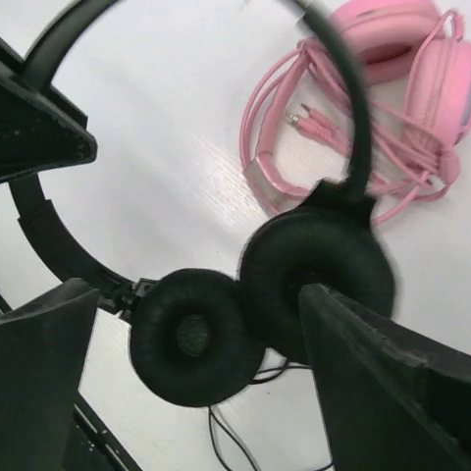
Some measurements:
If the gripper stays where it is, which is farther from its fingertips, the pink headset or the padded ear cup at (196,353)?

the pink headset

So if the pink headset at (401,43) were to go to where the black headphones at (205,318) is, what's that move in the camera's left/right, up/down and forward/back? Measure in inches.

left 6 inches / down 8 inches / back 6 inches

